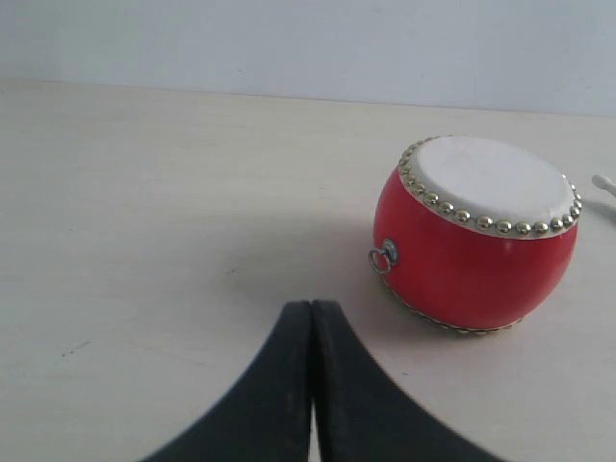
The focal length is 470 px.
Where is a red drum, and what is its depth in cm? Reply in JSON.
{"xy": [475, 220], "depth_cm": 28.7}
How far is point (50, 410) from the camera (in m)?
0.272
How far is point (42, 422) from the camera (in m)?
0.266
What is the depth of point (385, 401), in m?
0.074
